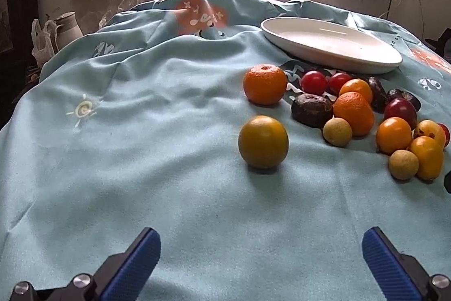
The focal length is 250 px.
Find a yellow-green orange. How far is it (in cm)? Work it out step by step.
Position in the image: (262, 141)
Edge pixels: (256, 169), (270, 117)
Span in pixels = √((270 − 256)² + (169 − 117)²) = 54 px
True span ≈ 4.0 cm
Distance from the camera = focal length × true span ÷ span in pixels = 250 × 4.0 ÷ 54 = 18.5 cm
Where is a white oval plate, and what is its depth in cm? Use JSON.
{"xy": [331, 45], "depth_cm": 43.1}
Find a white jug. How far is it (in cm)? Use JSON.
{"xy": [68, 26], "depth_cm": 64.5}
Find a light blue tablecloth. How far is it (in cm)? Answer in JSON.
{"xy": [179, 224], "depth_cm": 14.9}
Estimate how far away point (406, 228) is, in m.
0.160
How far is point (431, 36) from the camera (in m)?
1.154
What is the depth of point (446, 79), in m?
0.395
